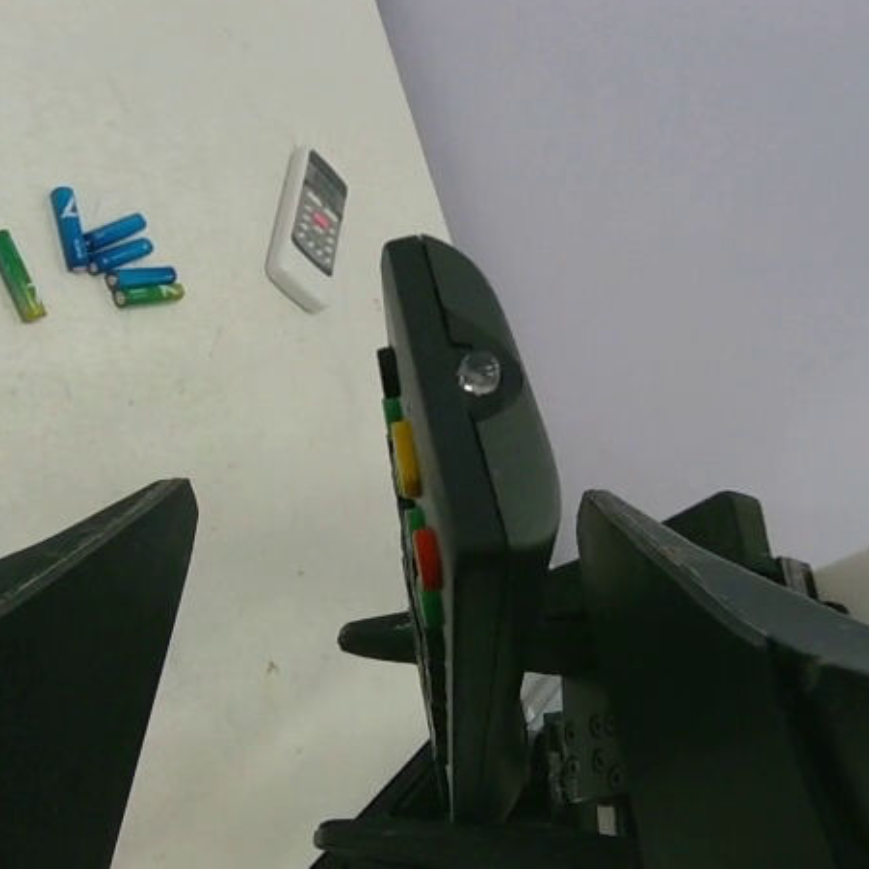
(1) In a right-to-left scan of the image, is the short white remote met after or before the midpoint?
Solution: after
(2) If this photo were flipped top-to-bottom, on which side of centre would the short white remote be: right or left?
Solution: left
